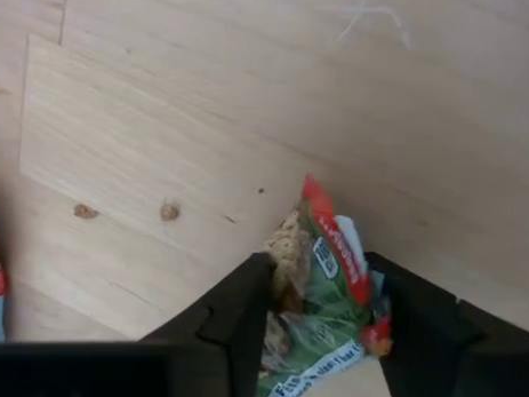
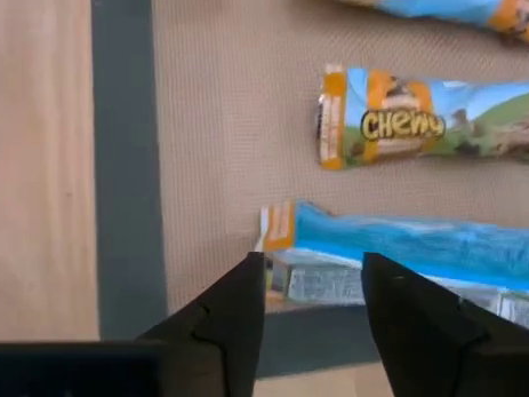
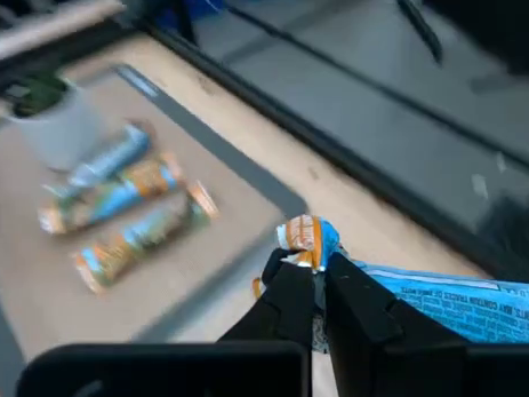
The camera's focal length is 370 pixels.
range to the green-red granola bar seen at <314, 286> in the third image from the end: 9 cm.
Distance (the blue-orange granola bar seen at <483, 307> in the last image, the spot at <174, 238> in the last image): 30 cm.
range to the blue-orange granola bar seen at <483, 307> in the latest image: 10 cm.
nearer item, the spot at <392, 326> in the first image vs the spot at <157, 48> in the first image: The spot at <392, 326> in the first image.
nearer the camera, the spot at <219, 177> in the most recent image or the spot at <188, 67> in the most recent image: The spot at <219, 177> in the most recent image.
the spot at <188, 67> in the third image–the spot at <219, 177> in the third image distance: 23 cm.
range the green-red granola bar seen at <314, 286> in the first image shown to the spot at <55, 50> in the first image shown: 10 cm.
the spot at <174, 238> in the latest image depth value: 36 cm.
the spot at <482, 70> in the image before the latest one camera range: 18 cm.
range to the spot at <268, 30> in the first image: 9 cm.
